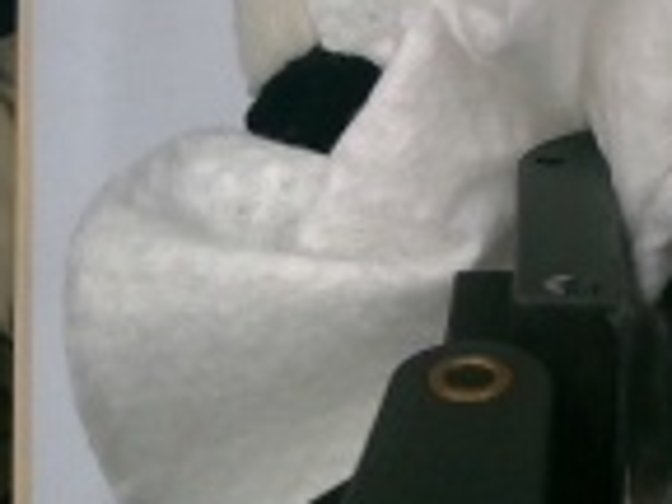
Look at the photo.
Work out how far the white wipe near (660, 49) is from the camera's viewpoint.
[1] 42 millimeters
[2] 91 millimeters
[2] 91 millimeters
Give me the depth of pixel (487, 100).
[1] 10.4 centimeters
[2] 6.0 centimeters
[1] 10.4 centimeters
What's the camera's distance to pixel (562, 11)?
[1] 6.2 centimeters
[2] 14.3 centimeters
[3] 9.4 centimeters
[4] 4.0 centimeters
[3] 9.4 centimeters
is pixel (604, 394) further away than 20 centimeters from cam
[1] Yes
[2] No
[2] No
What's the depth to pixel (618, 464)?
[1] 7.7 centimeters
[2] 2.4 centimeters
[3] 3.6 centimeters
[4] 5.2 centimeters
[1] 7.7 centimeters
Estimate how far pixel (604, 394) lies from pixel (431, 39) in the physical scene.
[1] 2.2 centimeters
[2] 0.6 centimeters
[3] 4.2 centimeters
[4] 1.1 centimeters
[3] 4.2 centimeters
